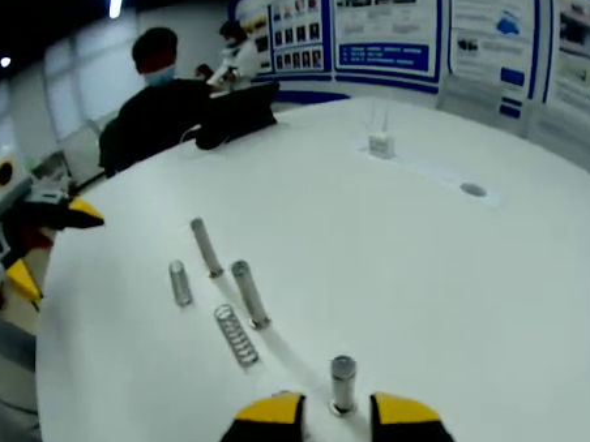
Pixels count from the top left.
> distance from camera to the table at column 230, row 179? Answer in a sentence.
The range from the camera to the table at column 230, row 179 is 433 mm.
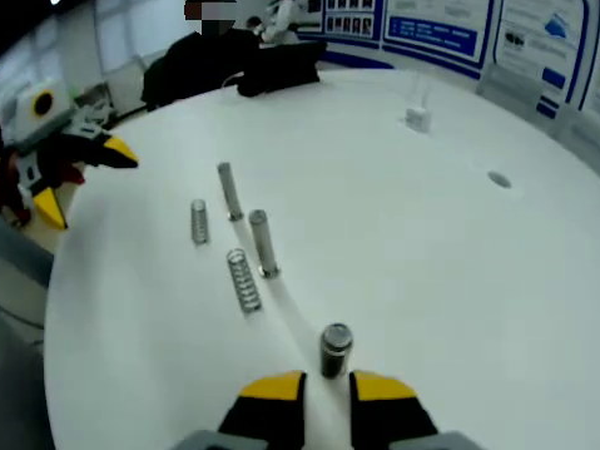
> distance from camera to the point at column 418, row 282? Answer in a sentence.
The range from the camera to the point at column 418, row 282 is 185 mm.
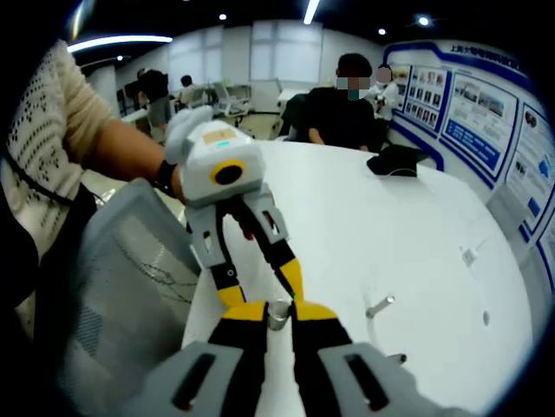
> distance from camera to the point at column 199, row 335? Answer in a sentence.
The range from the camera to the point at column 199, row 335 is 179 mm.
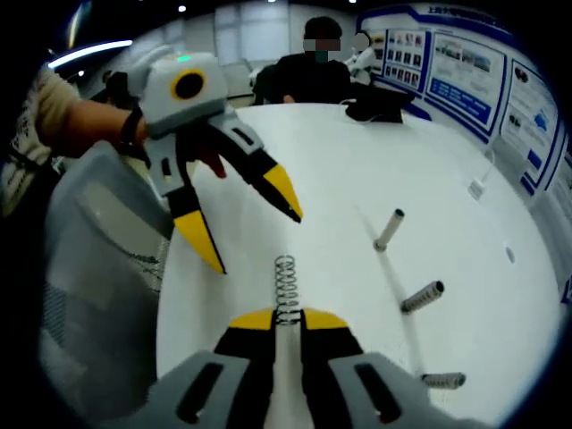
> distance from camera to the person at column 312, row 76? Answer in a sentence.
The range from the camera to the person at column 312, row 76 is 806 mm.
